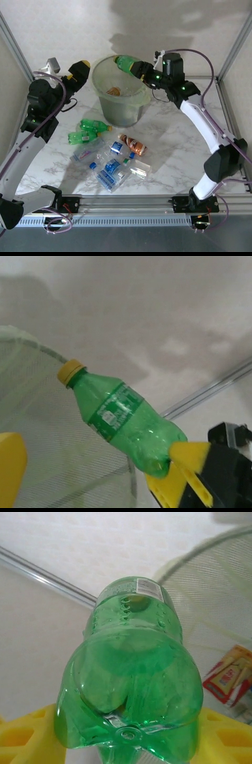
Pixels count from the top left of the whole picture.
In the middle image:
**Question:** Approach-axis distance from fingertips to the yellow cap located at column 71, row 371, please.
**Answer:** It's 17.9 cm.

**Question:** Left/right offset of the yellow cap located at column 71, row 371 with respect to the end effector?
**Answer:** Looks like 9.7 cm left.

